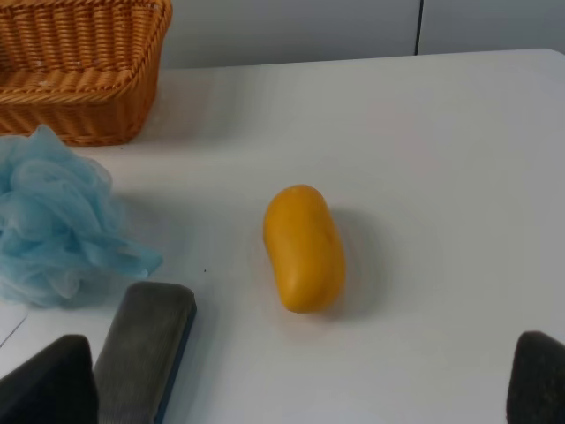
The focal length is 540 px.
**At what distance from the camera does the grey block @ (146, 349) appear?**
About 363mm from the camera.

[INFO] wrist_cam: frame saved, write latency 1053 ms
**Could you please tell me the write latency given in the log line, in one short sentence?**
The write latency was 1053 ms.

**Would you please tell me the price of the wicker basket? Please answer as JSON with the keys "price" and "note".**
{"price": null, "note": "The price can't be told from the photo."}

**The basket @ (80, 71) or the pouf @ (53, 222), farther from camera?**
Farther: the basket

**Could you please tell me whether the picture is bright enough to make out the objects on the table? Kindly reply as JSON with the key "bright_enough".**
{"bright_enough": true}

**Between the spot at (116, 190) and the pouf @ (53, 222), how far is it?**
146mm

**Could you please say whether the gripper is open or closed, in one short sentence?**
The gripper is open.

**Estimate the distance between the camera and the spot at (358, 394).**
Its depth is about 362mm.

